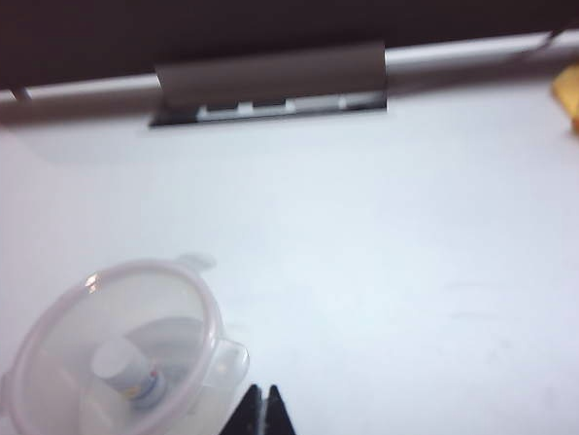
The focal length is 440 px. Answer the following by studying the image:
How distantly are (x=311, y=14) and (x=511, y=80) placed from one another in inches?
11.93

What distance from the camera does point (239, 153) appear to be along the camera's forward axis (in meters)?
0.615

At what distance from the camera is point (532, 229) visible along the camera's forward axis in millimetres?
436

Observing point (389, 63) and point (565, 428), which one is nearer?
point (565, 428)

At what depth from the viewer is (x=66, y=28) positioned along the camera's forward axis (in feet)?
2.358

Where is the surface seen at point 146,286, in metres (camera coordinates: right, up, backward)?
(-0.123, -0.059, -0.384)

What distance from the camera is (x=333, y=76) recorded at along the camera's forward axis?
696 millimetres

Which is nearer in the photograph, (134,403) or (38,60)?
(134,403)

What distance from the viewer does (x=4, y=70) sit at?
2.620ft

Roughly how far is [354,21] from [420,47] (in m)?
0.113

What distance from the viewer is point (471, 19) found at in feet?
2.111

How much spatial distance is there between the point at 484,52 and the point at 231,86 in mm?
402

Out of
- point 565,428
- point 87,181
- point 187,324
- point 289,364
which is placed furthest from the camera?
point 87,181

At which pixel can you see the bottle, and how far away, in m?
[129, 373], 0.344 m

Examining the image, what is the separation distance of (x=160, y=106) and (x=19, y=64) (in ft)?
0.889

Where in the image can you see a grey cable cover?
(272, 80)

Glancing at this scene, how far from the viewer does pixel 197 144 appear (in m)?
0.649

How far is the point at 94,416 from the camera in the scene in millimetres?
388

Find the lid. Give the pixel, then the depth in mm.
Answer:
(113, 363), 343 mm

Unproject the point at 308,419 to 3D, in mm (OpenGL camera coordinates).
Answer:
(15, -160, -352)
